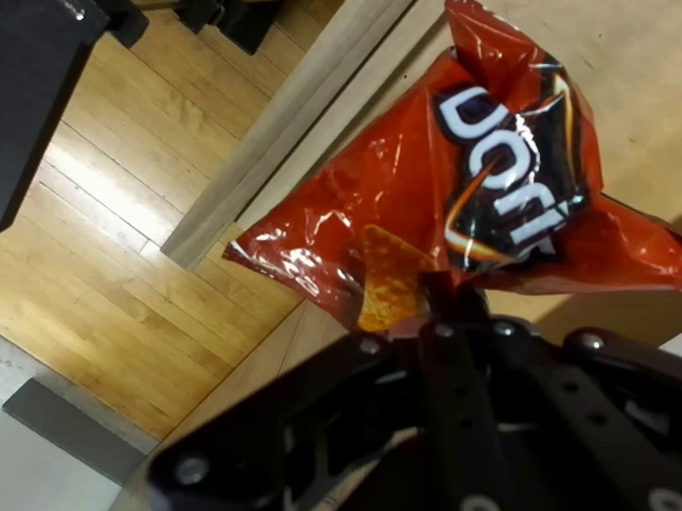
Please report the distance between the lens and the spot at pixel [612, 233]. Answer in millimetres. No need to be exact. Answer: 141
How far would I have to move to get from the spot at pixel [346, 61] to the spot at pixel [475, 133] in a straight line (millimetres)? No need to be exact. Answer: 104
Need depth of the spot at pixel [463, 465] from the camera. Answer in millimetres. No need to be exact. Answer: 77
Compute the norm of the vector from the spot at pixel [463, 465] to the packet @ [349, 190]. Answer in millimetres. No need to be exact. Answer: 101
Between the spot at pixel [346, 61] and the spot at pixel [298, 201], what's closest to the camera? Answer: spot at pixel [298, 201]
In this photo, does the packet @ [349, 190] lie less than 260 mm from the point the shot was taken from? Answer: Yes.
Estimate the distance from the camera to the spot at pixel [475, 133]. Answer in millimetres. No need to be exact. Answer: 142
